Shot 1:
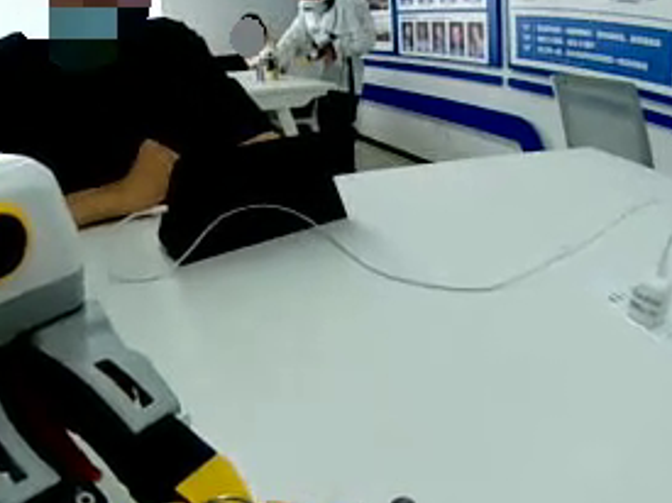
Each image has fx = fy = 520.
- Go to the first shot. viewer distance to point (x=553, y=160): 0.957m.
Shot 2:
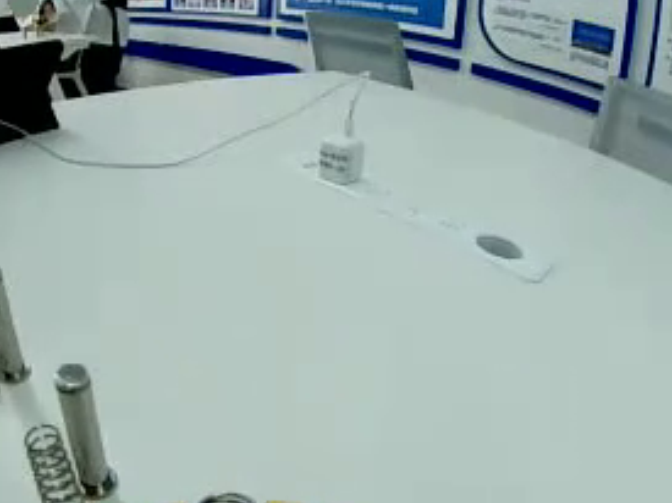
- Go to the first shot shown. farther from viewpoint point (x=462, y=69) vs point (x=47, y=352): Point (x=462, y=69).
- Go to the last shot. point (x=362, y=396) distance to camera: 0.235m.
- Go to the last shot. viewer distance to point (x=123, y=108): 0.693m.
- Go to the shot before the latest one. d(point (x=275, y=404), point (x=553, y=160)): 0.836m.
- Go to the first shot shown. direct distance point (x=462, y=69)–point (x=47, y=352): 3.327m.
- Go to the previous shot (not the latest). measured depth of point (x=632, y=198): 0.748m.
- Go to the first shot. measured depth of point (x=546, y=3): 2.328m.
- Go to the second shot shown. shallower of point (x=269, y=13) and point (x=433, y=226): Point (x=433, y=226).
